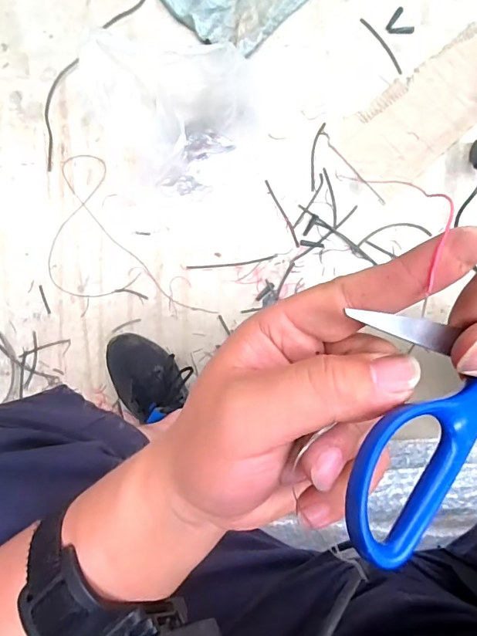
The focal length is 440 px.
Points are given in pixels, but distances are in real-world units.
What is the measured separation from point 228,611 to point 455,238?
0.30m

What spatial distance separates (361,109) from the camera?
71.5cm

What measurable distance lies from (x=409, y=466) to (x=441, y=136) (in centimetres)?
51.7

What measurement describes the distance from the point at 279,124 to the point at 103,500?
673mm

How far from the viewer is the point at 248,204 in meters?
0.73

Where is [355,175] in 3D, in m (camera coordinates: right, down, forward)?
(0.190, -0.231, 0.712)

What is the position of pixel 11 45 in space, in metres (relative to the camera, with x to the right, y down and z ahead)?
(-0.402, -0.482, 0.775)

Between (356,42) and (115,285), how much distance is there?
56.8cm

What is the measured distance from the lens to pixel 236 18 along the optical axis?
72.0 centimetres

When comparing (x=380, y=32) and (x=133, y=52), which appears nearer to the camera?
(x=133, y=52)

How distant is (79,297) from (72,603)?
62.7cm

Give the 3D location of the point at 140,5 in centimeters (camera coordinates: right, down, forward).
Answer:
(-16.8, -53.9, 75.5)

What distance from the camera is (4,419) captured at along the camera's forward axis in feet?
0.99

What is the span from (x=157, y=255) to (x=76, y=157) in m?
0.22

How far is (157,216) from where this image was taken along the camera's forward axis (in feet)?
2.39

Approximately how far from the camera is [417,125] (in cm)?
70.4

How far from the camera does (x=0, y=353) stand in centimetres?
76.3

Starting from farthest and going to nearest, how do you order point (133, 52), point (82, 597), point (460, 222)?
1. point (460, 222)
2. point (133, 52)
3. point (82, 597)

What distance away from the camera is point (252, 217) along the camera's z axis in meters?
0.73

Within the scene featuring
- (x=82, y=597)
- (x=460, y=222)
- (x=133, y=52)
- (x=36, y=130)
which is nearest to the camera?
(x=82, y=597)

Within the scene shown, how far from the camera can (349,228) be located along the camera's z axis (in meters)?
0.71

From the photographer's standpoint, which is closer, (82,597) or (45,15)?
(82,597)

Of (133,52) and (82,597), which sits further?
(133,52)
